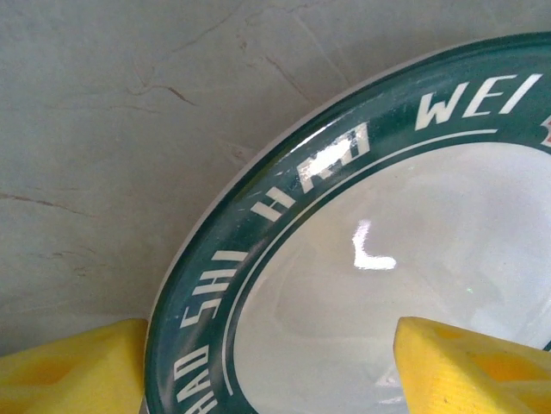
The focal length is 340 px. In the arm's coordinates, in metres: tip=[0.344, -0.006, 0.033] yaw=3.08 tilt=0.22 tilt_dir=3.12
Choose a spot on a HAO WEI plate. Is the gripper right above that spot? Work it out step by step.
HAO WEI plate: pixel (402, 204)
Where the gripper would land: (266, 312)
Offset right in the picture ≈ 0.040 m
Offset up in the picture ≈ 0.031 m
Picture right, in the arm's axes = (cos(yaw), sin(yaw)) = (cos(3.08), sin(3.08)) = (-0.998, 0.062)
Picture up, in the arm's axes = (-sin(yaw), cos(yaw)) = (-0.062, -0.998)
Move = offset right * picture right + offset up * picture up = 0.040 * (-0.998, 0.062) + 0.031 * (-0.062, -0.998) = (-0.042, -0.028) m
Goal = tip + move = (0.344, -0.006) + (-0.042, -0.028) = (0.302, -0.034) m
Distance to move = sqrt((-0.042)^2 + (-0.028)^2) = 0.050 m
Lined up (within 0.02 m)? 0.050 >= 0.02, so no
